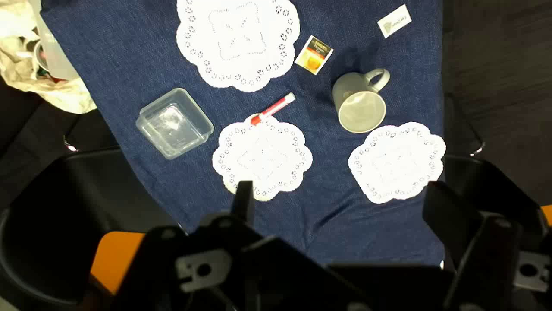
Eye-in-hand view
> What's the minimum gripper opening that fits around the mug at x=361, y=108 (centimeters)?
Probably around 9.7 centimeters.
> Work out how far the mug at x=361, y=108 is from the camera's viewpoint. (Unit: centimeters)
About 61.9 centimeters from the camera.
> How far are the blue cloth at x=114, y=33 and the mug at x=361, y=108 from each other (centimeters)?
Roughly 51.2 centimeters.
